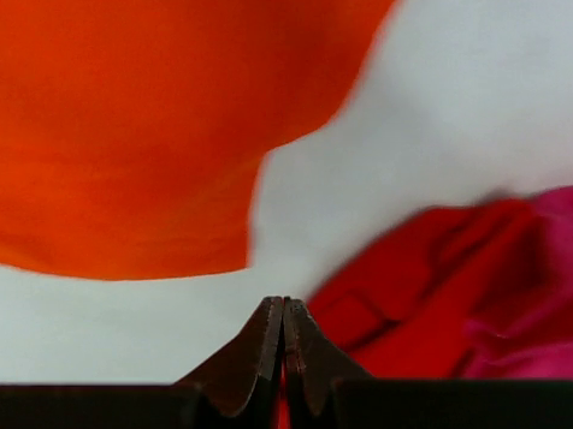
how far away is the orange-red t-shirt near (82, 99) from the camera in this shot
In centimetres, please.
13.8 centimetres or so.
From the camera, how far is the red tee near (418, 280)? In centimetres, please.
21.3 centimetres from the camera.
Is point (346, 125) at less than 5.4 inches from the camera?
No.
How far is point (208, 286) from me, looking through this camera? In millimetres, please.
Around 207 millimetres.
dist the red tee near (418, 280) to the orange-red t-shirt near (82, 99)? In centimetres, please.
My estimate is 15.4 centimetres.
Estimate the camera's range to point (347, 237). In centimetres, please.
The camera is 21.3 centimetres from point (347, 237).
